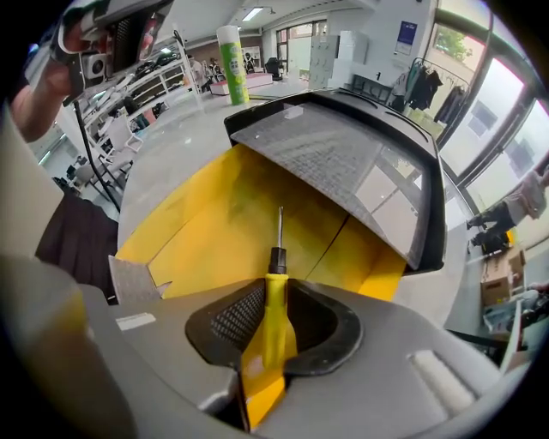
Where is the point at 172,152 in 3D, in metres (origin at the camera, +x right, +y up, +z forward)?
(-0.231, 0.142, 0.226)

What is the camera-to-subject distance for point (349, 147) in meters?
0.109

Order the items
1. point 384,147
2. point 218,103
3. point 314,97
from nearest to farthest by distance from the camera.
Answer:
point 384,147, point 314,97, point 218,103

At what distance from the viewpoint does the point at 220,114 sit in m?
0.296

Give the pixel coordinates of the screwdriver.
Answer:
(273, 314)

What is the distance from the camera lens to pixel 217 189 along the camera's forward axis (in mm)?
146

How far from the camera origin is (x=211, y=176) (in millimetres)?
132

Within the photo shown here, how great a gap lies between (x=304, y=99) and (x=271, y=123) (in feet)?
0.268

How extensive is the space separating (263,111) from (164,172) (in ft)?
0.704

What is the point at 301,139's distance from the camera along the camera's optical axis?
0.114 meters

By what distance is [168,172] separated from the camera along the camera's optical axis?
0.637 ft

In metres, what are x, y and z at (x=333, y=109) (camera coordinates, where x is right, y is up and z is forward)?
(0.081, 0.152, 0.146)

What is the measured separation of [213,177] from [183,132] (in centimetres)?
28.8

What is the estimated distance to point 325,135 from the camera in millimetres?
116

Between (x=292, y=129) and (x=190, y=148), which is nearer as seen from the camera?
(x=292, y=129)

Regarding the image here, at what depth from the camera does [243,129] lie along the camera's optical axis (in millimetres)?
127

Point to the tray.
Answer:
(207, 227)

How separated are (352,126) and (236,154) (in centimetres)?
14.6

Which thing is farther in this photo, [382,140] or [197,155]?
[197,155]
